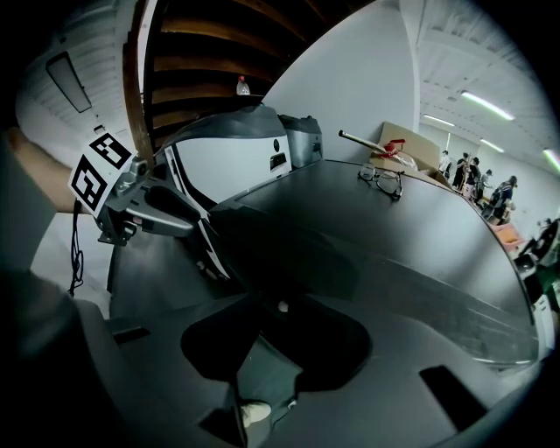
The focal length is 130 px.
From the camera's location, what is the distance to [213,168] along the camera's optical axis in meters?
0.393

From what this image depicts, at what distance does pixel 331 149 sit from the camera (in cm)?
121.5

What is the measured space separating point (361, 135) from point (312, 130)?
0.544 metres

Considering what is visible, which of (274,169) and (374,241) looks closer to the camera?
(374,241)

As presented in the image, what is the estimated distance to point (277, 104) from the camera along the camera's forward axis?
3.932 feet

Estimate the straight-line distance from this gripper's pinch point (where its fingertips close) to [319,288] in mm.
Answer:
44

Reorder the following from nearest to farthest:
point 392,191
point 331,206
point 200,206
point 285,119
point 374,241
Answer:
point 374,241 → point 331,206 → point 392,191 → point 200,206 → point 285,119

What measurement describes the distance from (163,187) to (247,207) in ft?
0.483

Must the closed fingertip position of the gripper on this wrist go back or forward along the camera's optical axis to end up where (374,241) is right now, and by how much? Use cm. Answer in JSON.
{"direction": "forward", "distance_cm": 2.3}

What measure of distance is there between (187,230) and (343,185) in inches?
11.33

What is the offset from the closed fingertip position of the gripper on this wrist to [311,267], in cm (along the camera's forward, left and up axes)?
(1.0, -3.8, 1.6)

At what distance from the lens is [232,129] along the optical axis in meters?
0.342

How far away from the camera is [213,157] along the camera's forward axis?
14.53 inches

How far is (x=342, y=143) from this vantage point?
1126 millimetres

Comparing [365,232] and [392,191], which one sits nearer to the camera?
[365,232]

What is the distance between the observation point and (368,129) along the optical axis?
91.6 centimetres

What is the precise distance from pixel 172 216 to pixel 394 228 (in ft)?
0.992

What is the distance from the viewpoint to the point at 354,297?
0.095m

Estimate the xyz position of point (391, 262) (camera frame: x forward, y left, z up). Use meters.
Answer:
(0.110, -0.120, -0.037)

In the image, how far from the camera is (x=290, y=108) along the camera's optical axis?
117.0 centimetres

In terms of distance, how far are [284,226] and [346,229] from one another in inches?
2.84

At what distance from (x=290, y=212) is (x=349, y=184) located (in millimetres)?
170

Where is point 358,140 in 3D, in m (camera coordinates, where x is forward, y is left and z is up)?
(0.583, -0.449, 0.478)

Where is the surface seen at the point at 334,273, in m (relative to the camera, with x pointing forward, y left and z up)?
(0.110, -0.052, -0.042)

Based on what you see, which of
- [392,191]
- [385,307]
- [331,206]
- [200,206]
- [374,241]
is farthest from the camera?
[200,206]

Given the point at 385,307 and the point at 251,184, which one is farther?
the point at 251,184

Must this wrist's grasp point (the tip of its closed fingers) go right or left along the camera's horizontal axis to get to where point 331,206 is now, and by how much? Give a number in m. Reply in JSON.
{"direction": "right", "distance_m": 0.085}
